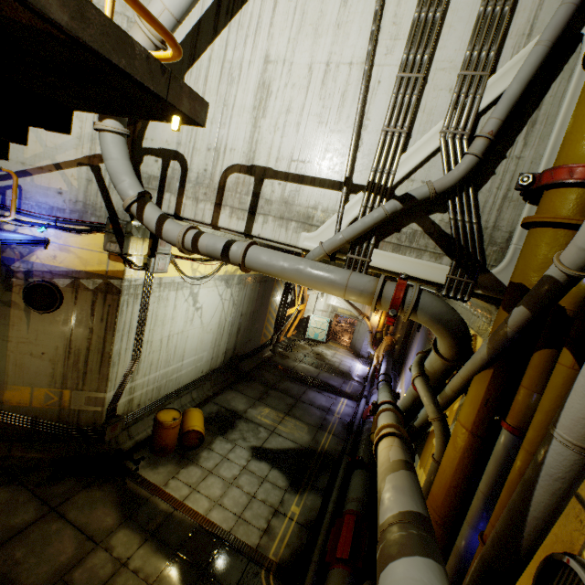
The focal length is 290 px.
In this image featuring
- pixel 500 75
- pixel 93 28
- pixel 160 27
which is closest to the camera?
pixel 93 28

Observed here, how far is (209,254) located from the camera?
19.1 feet

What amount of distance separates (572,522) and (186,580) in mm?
7276

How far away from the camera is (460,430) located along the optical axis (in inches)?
171

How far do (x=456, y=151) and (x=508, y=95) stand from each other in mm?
862

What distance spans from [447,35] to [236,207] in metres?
4.55

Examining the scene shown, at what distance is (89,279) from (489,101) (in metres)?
9.01

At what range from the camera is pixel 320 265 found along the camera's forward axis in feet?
16.8

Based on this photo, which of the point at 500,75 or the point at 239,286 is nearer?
the point at 500,75

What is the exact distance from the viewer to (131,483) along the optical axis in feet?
26.1

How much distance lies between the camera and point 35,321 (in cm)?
732

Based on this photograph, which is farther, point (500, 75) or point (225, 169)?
point (225, 169)

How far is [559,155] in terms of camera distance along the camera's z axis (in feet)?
12.4

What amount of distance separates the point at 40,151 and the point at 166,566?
9.55 m

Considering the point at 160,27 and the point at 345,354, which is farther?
the point at 345,354

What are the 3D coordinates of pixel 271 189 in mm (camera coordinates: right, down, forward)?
(-411, -2053, 5840)

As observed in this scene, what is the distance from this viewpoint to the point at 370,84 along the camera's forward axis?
16.6 ft

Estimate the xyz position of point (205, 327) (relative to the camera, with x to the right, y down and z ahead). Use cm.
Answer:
(-348, 140, 1167)

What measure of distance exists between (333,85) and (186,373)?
1043 cm

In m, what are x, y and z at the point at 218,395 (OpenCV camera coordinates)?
(-3.30, 4.56, 12.98)

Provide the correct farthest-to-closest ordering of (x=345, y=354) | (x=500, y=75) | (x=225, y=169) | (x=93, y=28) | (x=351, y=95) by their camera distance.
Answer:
(x=345, y=354)
(x=225, y=169)
(x=351, y=95)
(x=500, y=75)
(x=93, y=28)

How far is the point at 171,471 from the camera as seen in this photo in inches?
340

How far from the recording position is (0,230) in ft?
21.3
